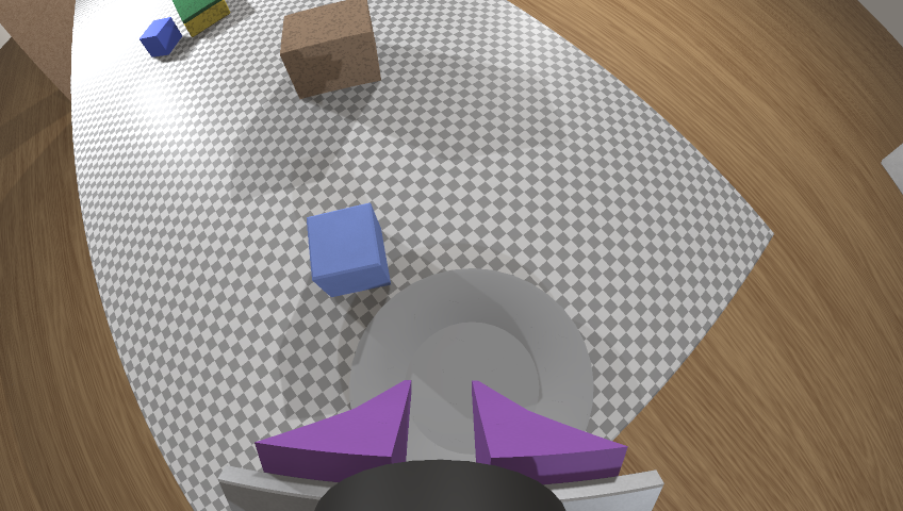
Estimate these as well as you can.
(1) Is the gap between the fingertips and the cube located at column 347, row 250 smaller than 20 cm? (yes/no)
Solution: Yes
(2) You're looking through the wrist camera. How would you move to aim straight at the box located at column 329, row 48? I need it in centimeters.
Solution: 10.0 cm to the left; 17.3 cm up
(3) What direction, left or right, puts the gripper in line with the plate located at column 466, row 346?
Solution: Right
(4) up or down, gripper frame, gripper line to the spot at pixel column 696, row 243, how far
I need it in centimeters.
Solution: 0.9 cm up
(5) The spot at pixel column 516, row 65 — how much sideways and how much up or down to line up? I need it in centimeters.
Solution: 7.4 cm to the right; 16.6 cm up
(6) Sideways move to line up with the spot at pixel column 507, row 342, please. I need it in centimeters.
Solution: 4.4 cm to the right
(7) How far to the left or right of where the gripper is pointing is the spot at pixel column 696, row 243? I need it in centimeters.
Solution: 21.7 cm to the right
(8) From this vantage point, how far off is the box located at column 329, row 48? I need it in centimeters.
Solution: Approximately 31.5 cm
